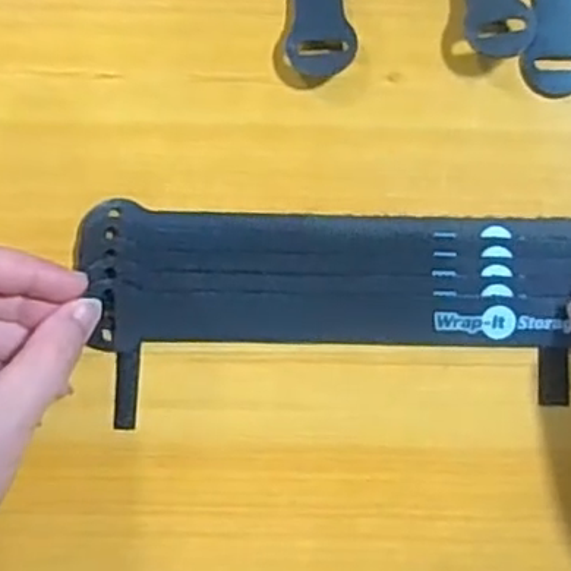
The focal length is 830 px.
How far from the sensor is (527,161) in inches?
12.58

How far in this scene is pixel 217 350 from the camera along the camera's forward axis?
0.322m

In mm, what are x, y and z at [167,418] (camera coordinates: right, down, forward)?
(-44, 50, 324)

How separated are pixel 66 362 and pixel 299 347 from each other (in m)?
0.085

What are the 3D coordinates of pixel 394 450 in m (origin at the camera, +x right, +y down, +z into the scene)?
(0.042, 0.062, 0.317)

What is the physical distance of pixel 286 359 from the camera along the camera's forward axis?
321mm

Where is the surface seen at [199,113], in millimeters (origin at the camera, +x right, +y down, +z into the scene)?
(-34, -69, 332)

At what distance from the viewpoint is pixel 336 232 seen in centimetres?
32.1

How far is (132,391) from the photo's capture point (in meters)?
0.326

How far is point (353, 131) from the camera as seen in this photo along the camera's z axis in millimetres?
326

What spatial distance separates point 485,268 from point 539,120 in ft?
0.211

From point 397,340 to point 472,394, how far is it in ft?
0.114

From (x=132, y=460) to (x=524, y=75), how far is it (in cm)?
21.4

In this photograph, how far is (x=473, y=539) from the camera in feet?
1.032

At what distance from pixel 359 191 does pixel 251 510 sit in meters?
0.129

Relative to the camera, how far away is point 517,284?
31.2 centimetres

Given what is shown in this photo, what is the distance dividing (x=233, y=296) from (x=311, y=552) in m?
0.101

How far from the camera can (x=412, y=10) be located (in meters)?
0.328
